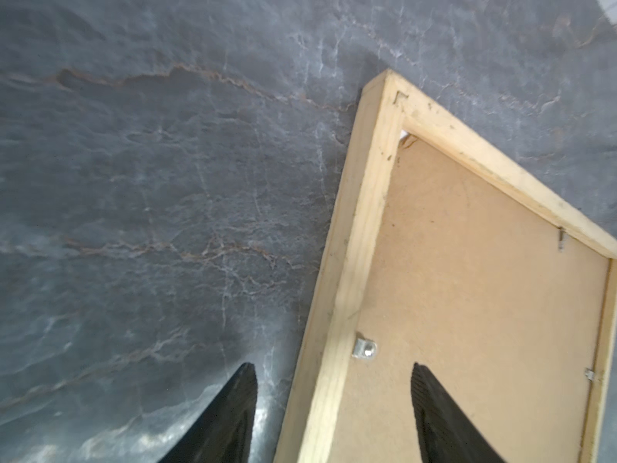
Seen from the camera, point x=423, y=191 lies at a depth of 130 mm.
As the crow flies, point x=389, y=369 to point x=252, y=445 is 69 mm.
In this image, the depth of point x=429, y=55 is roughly 141 mm.
